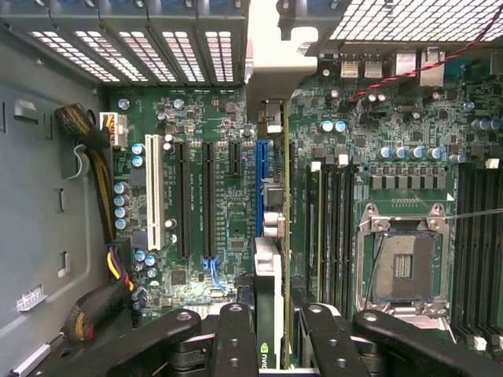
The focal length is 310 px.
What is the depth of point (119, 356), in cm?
7.8
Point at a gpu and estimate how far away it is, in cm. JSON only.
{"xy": [269, 267], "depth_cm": 13.6}
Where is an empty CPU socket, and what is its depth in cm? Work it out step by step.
Pixel: (401, 264)
Edges: (402, 306), (403, 213)
Apparent span = sqrt((403 - 402)^2 + (306 - 213)^2) = 93 px
Actual span: about 7.8 cm
Distance = focal length * actual span / apparent span = 310 * 7.8 / 93 = 26.0 cm
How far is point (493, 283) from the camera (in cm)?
25.2
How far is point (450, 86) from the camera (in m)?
0.244
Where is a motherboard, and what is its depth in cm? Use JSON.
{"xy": [203, 212], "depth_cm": 24.3}
